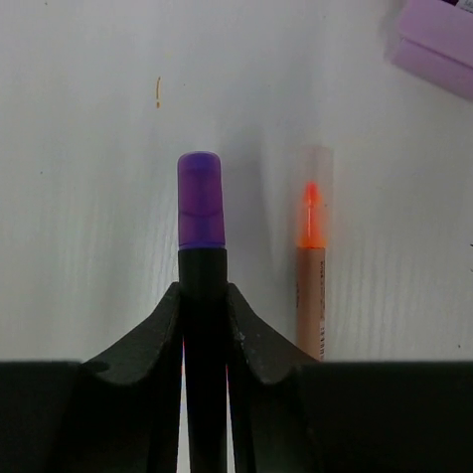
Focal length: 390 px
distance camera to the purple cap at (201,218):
5.2 inches
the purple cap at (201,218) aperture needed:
0.6 inches
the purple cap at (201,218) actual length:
1.4 inches
